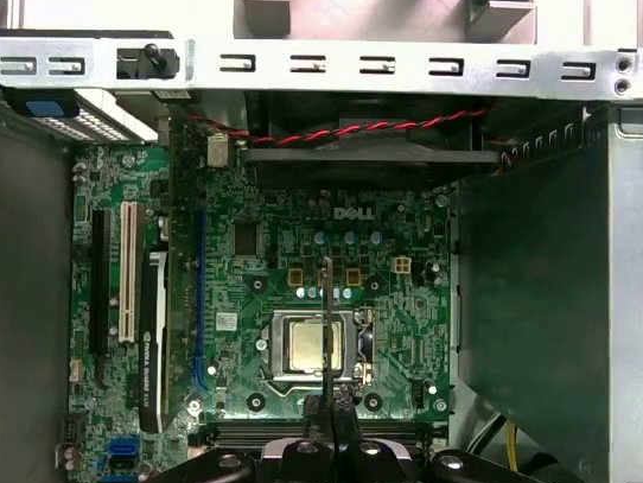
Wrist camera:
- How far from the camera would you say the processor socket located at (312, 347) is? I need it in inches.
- 11.7 inches
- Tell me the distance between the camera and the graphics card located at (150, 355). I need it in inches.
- 9.0 inches
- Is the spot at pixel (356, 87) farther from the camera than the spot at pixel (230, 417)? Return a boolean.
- False
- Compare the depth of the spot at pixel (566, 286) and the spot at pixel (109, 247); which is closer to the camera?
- The spot at pixel (566, 286)
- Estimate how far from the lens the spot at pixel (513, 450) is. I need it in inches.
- 11.1 inches
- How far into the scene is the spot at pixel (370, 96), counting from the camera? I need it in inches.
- 6.2 inches
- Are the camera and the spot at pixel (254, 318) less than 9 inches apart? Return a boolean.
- False
